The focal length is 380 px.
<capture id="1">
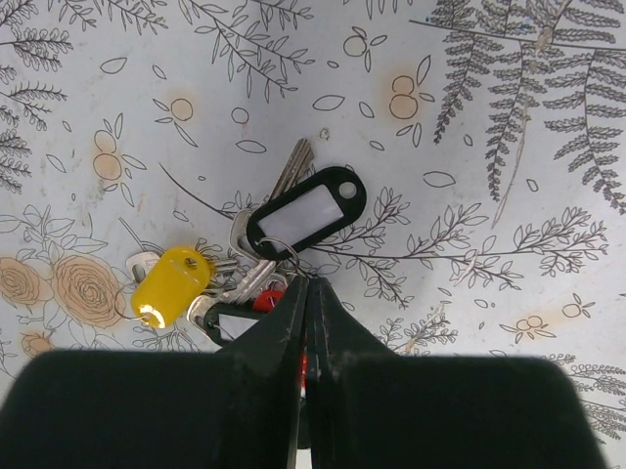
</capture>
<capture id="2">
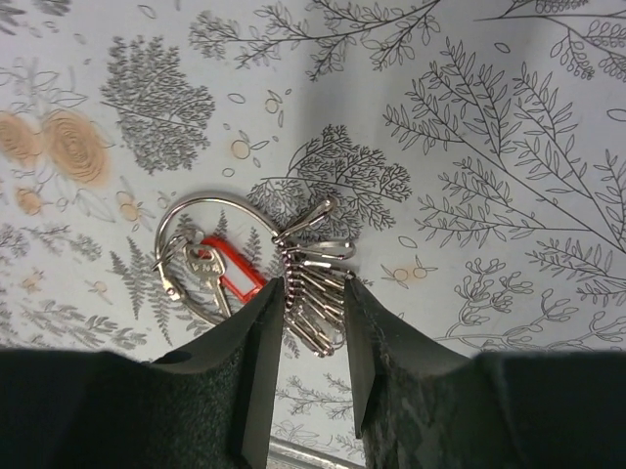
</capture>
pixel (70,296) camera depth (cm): 25.6
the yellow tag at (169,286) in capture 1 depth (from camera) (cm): 16.0
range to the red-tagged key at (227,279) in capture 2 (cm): 21.1
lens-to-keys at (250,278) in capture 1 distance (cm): 15.7
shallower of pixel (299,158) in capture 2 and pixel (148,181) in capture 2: pixel (299,158) in capture 2
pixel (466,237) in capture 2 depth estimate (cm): 16.6
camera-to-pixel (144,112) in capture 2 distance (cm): 18.1
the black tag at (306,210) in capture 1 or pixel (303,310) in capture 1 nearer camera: pixel (303,310) in capture 1
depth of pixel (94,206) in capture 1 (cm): 16.0
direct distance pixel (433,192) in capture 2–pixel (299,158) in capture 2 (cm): 6.0
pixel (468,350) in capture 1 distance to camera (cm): 14.9
